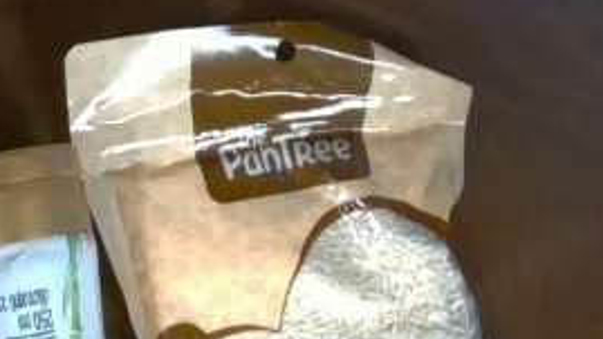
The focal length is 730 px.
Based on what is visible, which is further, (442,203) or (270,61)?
(442,203)

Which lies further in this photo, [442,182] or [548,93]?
[548,93]

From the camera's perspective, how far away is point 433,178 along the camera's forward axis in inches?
11.96

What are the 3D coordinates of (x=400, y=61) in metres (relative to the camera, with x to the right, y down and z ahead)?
(0.036, -0.040, 0.290)

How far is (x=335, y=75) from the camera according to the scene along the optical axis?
281 millimetres

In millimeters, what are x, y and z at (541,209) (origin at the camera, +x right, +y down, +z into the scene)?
(107, 19, 348)

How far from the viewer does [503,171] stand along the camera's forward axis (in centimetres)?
34.1

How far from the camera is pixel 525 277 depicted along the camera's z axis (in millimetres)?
341

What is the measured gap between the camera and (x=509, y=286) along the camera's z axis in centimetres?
33.6

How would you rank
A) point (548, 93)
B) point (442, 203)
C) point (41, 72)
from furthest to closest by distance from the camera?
point (548, 93)
point (442, 203)
point (41, 72)

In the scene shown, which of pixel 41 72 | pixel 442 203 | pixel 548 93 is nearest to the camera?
pixel 41 72

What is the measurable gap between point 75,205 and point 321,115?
10.7 centimetres

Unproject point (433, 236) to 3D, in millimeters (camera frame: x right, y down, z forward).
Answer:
(51, 27, 296)

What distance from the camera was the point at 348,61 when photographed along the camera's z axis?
281 millimetres

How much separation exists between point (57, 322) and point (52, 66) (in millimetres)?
101

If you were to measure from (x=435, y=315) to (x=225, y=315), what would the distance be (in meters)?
0.087

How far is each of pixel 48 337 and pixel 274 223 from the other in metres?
0.101

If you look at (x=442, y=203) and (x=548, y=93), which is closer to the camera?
(x=442, y=203)

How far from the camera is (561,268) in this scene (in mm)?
350

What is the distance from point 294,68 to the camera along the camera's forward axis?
0.274m

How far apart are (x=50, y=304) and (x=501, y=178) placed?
8.45 inches

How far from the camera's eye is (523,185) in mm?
345

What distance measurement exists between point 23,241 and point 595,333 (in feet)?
0.891
